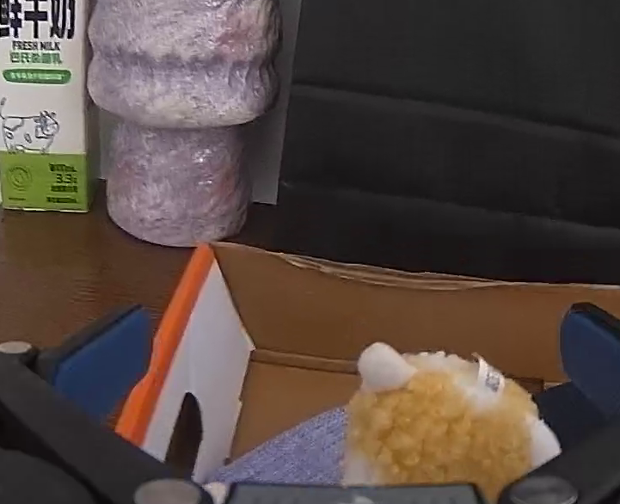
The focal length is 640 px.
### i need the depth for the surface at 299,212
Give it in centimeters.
about 42 cm

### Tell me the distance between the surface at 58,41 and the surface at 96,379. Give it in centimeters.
about 36 cm

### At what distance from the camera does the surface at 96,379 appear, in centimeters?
about 12 cm

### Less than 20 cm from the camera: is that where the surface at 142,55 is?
no

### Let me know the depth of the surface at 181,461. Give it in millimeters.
about 241 mm

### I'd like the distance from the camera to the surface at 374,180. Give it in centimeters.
about 41 cm

